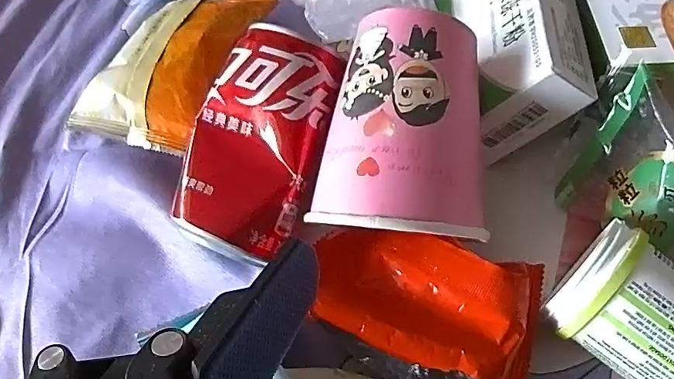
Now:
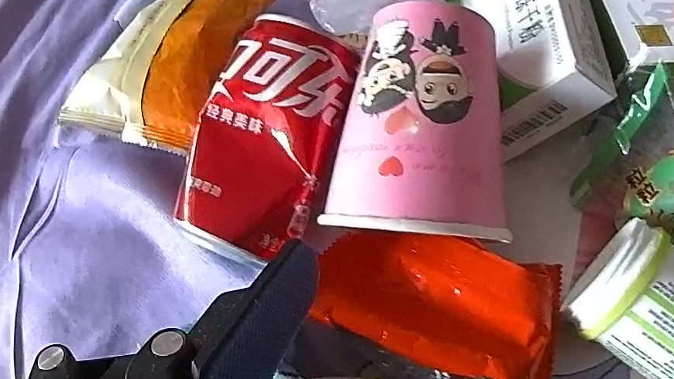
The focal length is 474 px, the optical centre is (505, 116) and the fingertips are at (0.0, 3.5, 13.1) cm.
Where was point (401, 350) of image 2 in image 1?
[380, 344]
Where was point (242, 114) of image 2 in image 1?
[234, 118]
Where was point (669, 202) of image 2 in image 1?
[650, 203]
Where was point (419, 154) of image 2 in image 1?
[394, 156]
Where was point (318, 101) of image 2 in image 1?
[305, 105]
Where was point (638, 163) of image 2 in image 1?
[620, 164]
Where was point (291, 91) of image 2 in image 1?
[279, 95]
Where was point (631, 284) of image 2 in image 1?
[606, 284]
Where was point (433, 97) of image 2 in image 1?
[409, 101]
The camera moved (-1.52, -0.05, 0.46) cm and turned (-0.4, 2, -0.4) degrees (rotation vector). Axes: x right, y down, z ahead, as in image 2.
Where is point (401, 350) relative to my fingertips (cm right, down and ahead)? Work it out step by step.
Match in image 1: (380, 344)
Lens distortion: too large to triangulate
Estimated depth ≈ 14.5 cm
Right of the camera ≈ -3.5 cm
Down from the camera ≈ 8.0 cm
From the fingertips = (right, down, depth) - fingertips = (-3.5, 8.0, 14.5) - (0.0, 3.5, 13.1) = (-3.5, 4.5, 1.4) cm
Between the fingers? no
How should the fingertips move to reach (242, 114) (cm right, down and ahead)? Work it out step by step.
Match in image 1: (234, 118)
Lens distortion: too large to triangulate
Estimated depth ≈ 16.5 cm
Right of the camera ≈ -10.3 cm
Down from the camera ≈ -0.1 cm
From the fingertips = (right, down, depth) - fingertips = (-10.3, -0.1, 16.5) - (0.0, 3.5, 13.1) = (-10.3, -3.6, 3.4) cm
Between the fingers? no
